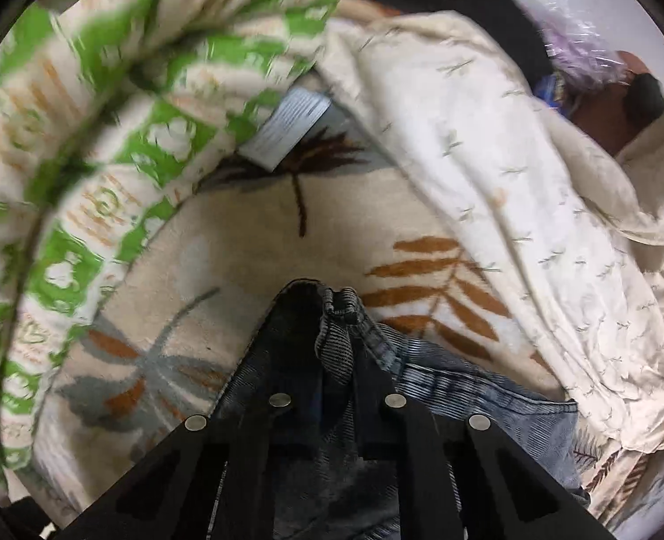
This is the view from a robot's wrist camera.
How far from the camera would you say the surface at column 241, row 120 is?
Seen from the camera, the surface at column 241, row 120 lies at a depth of 0.142 m.
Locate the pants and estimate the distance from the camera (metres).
column 447, row 380, 0.140 m
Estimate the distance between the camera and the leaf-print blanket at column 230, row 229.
From the viewpoint of this photo, the leaf-print blanket at column 230, row 229 is 0.160 m away.
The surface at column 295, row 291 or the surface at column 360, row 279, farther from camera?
Between the surface at column 360, row 279 and the surface at column 295, row 291, the one that lies farther from the camera is the surface at column 360, row 279.
